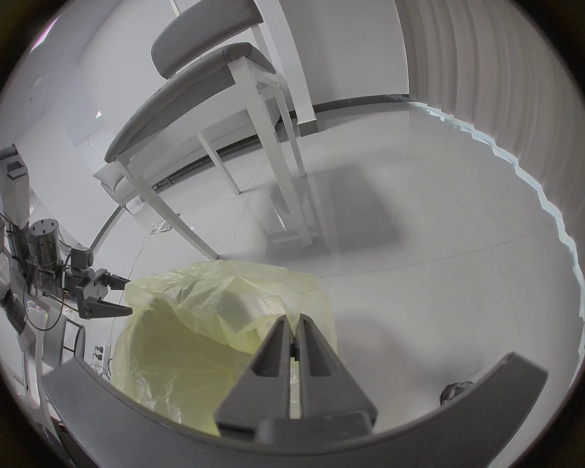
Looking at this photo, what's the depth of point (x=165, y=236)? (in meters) 0.753
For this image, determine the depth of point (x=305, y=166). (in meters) 0.722
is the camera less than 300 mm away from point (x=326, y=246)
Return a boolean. False
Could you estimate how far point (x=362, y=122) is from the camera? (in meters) 0.940
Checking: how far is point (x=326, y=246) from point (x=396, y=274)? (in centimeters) 18.8
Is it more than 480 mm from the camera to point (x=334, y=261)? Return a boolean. False
